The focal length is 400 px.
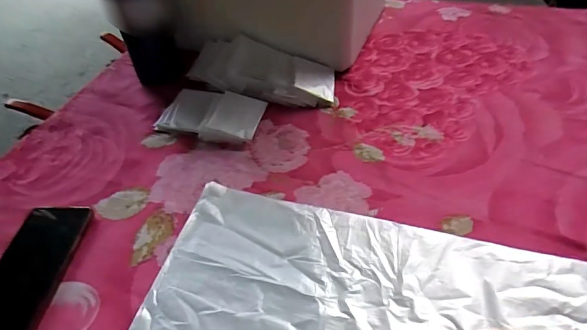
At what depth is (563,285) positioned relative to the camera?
363 millimetres

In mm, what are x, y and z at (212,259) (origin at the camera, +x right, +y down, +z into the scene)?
(-82, 96, 404)

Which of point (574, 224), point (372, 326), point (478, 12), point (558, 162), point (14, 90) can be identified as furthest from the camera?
point (14, 90)

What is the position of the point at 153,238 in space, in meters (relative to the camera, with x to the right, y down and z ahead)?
(-0.154, 0.081, 0.439)

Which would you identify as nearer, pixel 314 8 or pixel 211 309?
pixel 211 309

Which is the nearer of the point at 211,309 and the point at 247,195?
the point at 211,309

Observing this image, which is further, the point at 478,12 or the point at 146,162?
the point at 478,12

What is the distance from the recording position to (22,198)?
49.7 cm

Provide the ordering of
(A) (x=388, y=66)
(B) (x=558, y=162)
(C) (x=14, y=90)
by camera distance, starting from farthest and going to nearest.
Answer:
1. (C) (x=14, y=90)
2. (A) (x=388, y=66)
3. (B) (x=558, y=162)

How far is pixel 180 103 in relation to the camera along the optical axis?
57.1 centimetres

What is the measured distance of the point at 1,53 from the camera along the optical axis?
1.773 metres

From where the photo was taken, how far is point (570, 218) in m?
0.419

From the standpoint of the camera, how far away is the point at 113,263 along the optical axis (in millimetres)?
420

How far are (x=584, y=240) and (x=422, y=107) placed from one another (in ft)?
0.827

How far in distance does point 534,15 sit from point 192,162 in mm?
657

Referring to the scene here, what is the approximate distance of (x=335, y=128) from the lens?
21.37 inches

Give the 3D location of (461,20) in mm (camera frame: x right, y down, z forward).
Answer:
(310, -265, 731)

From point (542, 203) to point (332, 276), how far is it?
25.1 cm

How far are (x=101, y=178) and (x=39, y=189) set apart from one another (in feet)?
0.257

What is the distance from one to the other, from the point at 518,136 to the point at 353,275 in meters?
0.302

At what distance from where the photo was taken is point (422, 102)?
573 millimetres

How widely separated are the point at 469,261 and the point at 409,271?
60mm

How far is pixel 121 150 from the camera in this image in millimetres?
540
